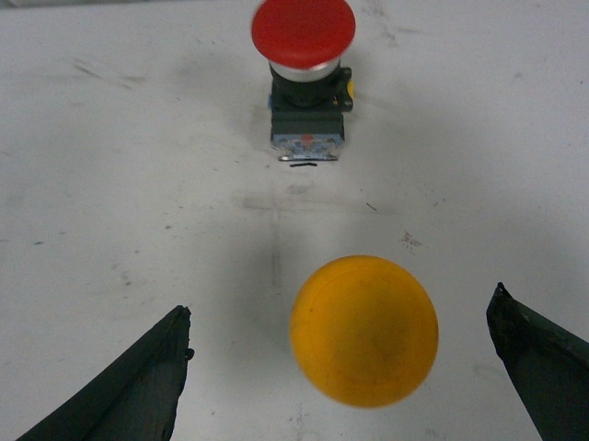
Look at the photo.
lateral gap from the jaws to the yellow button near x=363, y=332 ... 9 millimetres to the right
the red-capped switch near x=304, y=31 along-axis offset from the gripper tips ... 72 millimetres
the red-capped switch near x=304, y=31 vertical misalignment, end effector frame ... 64 millimetres up
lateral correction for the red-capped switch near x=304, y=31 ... 5 millimetres to the left
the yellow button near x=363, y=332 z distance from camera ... 90 millimetres
